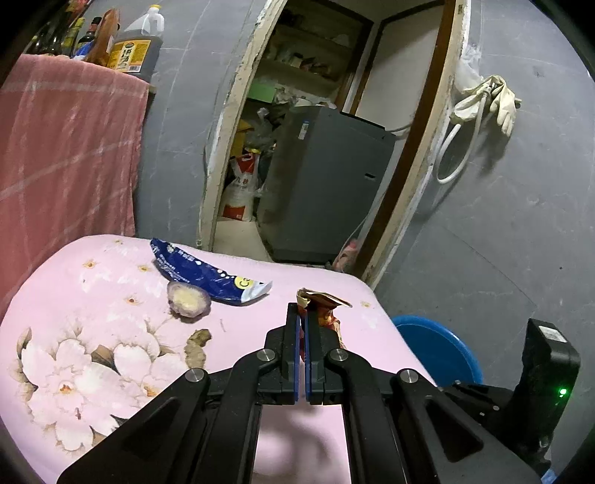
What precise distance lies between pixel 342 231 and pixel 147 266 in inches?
45.06

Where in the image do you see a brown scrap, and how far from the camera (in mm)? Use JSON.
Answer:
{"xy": [196, 346], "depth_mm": 168}

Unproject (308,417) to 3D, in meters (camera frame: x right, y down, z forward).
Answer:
(0.007, 0.122, 0.135)

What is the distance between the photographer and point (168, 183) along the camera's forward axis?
0.555 meters

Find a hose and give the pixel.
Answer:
(480, 112)

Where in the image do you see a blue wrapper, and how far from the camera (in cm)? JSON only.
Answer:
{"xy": [208, 274], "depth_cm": 24.0}

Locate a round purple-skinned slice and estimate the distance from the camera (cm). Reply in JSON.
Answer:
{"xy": [187, 298], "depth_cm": 19.6}

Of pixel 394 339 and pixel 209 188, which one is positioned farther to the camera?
pixel 209 188

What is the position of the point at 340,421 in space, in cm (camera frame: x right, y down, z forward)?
(3.2, 12.9, 13.7)

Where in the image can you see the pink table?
[92,290]

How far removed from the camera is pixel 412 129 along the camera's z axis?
785mm

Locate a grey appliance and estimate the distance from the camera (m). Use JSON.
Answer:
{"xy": [327, 182], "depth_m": 1.088}

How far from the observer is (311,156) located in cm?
98.9

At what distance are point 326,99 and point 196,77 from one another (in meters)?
1.576

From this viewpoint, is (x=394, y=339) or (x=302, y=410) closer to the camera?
(x=302, y=410)

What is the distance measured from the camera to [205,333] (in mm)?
185

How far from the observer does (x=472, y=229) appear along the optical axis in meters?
0.656

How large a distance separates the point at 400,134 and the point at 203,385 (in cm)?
136.1

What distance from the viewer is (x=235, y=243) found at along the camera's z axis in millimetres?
1328

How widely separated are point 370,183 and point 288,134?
1.770ft

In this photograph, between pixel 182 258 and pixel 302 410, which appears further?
pixel 182 258

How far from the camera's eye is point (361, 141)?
1.021 meters

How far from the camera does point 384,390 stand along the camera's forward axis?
0.064 m
